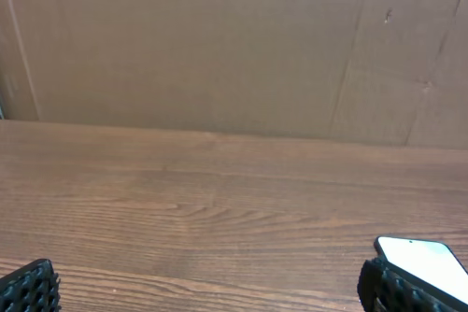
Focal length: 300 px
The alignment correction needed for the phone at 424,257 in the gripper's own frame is 23.7 cm right and 15.3 cm down.
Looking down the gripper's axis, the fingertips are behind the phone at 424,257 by 17.6 cm.
